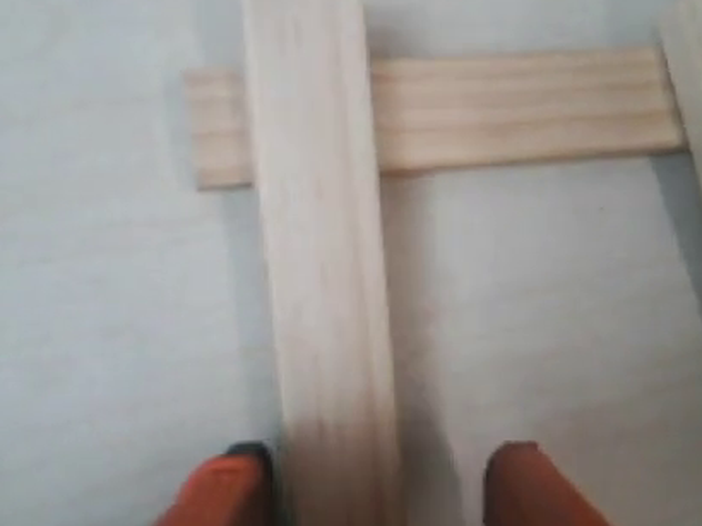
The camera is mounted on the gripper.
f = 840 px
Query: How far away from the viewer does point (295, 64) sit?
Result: 12.1 cm
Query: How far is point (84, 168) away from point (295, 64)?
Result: 3.6 cm
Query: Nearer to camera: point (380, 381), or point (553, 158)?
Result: point (380, 381)
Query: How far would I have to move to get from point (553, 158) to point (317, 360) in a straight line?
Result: 5.6 cm
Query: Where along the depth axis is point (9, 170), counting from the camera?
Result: 12.5 cm
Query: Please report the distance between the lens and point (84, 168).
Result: 12.8 cm
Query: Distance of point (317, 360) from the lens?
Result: 11.9 cm
